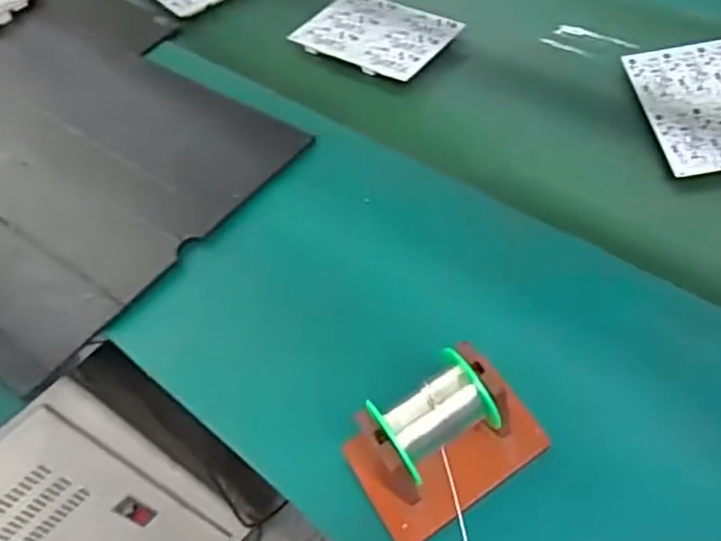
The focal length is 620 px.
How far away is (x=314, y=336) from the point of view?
0.604 m

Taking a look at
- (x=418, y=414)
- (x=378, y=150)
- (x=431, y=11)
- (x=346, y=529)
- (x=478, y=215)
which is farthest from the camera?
(x=431, y=11)

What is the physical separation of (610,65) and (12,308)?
721 mm

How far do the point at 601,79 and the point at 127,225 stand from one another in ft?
1.882

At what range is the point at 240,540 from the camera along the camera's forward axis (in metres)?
1.175

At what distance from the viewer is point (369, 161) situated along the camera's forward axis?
2.355ft

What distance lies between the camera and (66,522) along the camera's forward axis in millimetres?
852

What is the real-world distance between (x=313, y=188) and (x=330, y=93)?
0.155m

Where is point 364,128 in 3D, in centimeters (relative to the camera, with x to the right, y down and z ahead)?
(0.8, -17.4, 77.1)

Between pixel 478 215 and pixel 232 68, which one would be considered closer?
pixel 478 215

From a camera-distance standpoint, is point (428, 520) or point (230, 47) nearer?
point (428, 520)

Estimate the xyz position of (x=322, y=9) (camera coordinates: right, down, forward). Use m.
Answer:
(-0.051, -0.380, 0.923)

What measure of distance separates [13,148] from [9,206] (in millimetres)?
119

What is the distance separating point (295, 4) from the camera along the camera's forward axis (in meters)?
0.948

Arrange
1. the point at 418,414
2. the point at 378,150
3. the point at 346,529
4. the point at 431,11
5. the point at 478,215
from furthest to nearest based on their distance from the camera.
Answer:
the point at 431,11 → the point at 378,150 → the point at 478,215 → the point at 346,529 → the point at 418,414

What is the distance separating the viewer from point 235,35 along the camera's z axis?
0.924m

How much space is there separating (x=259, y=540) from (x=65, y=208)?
73.2 centimetres

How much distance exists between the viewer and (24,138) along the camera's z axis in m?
0.885

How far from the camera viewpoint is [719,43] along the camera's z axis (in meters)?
0.688

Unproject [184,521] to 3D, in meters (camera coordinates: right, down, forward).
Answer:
(-0.259, 0.380, 1.009)

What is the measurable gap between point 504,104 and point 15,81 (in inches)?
27.75

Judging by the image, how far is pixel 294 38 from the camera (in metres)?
0.884

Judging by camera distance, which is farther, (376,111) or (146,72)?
(146,72)
